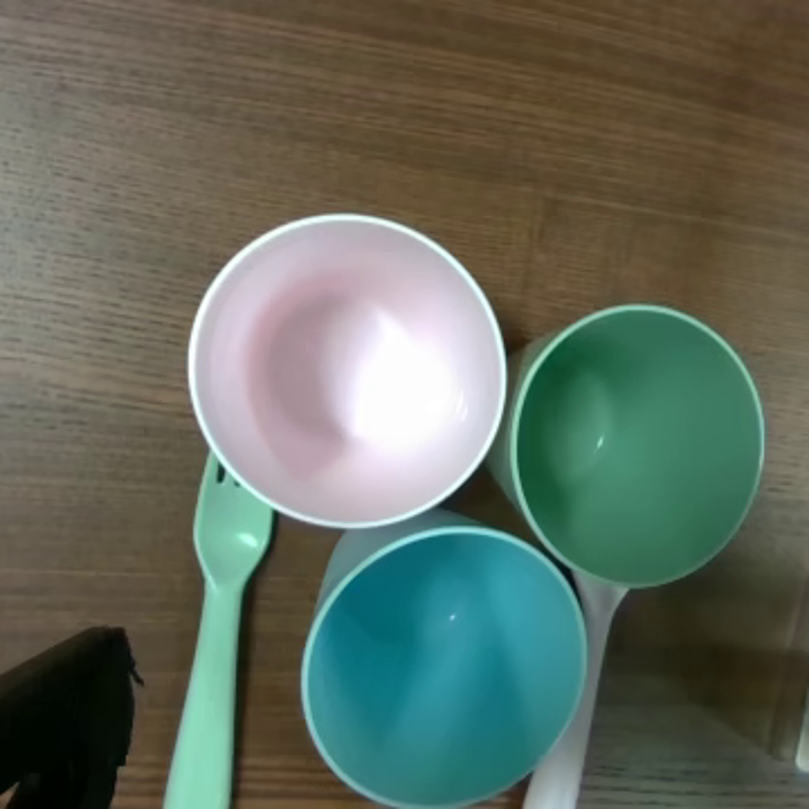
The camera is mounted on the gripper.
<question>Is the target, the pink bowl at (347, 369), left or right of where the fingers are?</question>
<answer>left</answer>
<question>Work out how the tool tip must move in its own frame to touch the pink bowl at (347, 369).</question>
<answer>left: 1.9 in, down: 1.1 in and forward: 6.5 in</answer>
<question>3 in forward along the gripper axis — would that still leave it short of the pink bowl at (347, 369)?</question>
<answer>yes</answer>
